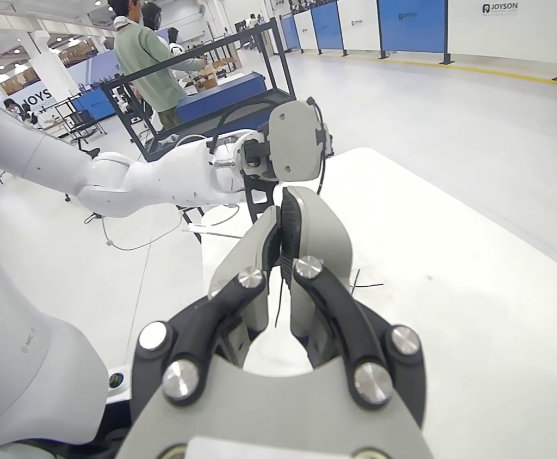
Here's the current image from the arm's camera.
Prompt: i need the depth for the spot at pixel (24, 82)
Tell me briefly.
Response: 5.01 meters, roughly.

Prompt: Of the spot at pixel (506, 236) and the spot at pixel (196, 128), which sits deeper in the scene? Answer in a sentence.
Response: The spot at pixel (196, 128) is more distant.

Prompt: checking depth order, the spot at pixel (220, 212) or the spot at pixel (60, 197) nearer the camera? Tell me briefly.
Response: Looks like the spot at pixel (220, 212).

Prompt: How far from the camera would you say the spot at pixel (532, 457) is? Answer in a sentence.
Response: It's about 0.26 meters away.

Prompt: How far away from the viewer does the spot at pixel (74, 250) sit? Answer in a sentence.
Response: It's about 2.46 meters away.

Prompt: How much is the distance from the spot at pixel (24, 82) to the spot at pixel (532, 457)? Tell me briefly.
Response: Close to 8.27 meters.

